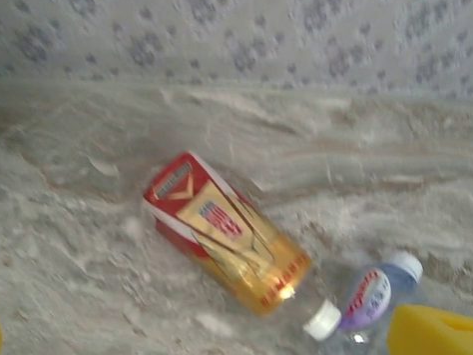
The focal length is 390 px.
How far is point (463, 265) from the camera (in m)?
0.387
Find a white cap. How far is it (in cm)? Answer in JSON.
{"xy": [325, 319], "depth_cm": 30.0}
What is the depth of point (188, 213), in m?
0.310
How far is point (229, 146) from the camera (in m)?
0.419
